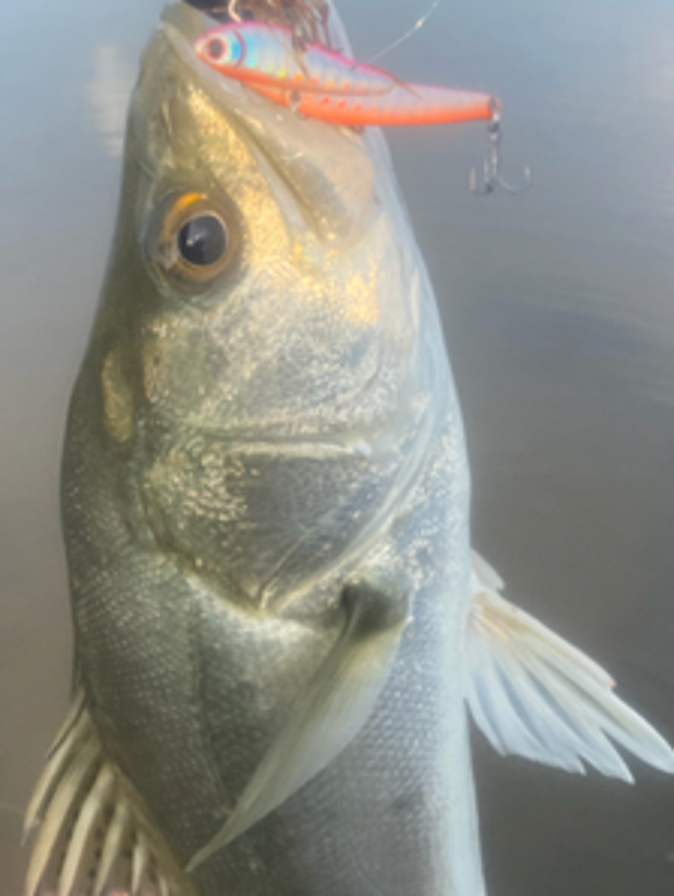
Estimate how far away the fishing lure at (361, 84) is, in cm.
25.5
